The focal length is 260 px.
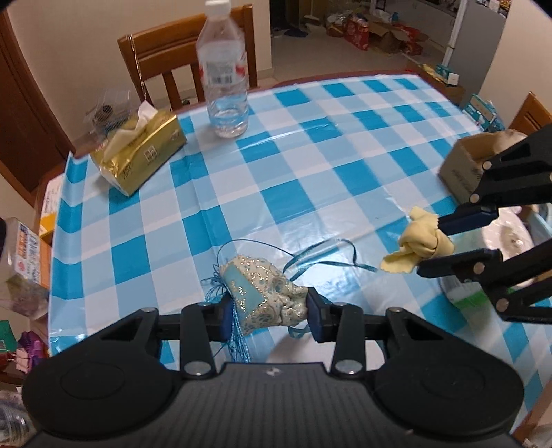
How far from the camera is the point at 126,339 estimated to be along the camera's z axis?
77 mm

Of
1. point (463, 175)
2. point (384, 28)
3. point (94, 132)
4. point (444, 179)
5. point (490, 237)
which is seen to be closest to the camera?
point (490, 237)

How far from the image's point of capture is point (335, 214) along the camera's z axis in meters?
0.321

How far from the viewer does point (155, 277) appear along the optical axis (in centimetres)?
28.0

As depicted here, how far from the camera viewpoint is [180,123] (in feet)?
1.375

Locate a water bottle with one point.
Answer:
(226,72)

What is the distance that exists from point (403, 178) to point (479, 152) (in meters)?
0.188

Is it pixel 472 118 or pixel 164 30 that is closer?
pixel 164 30

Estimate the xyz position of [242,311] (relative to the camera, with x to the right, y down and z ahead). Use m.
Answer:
(-0.017, 0.043, 0.133)

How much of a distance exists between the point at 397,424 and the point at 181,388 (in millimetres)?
48

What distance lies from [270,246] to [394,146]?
27.8 cm

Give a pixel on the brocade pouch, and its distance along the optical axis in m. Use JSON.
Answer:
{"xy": [265, 296], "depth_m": 0.136}

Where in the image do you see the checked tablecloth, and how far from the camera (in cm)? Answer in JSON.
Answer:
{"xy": [310, 165], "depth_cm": 36.1}

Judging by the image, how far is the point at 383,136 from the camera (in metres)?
0.398

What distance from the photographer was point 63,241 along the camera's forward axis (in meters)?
0.288

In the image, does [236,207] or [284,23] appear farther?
[284,23]

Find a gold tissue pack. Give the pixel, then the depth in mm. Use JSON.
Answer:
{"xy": [137, 151], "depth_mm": 316}

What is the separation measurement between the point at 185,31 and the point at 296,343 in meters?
0.787

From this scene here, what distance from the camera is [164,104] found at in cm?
172.9

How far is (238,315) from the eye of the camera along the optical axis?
0.134m

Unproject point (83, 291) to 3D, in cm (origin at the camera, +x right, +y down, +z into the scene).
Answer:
(-25.3, 8.0, 26.8)
